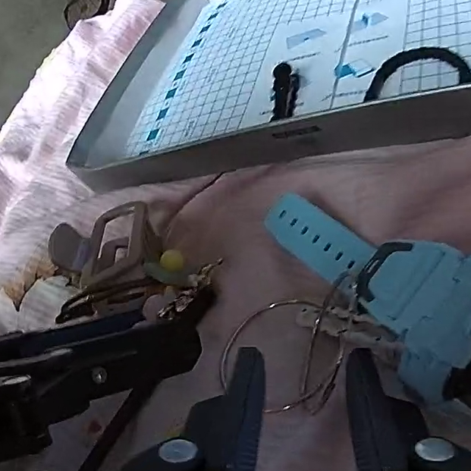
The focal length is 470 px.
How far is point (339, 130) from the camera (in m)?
0.189
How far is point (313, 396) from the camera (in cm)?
13.7
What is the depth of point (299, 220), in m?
0.179
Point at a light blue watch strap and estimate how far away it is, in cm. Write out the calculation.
Location: (304, 230)
Opposite edges: (301, 261), (331, 218)
Size in the image = sqrt((331 - 301)^2 + (261 - 218)^2) = 52 px
Actual size ≈ 2.0 cm
Distance from the camera = focal length * actual size / size in the image = 470 * 2.0 / 52 = 18.1 cm
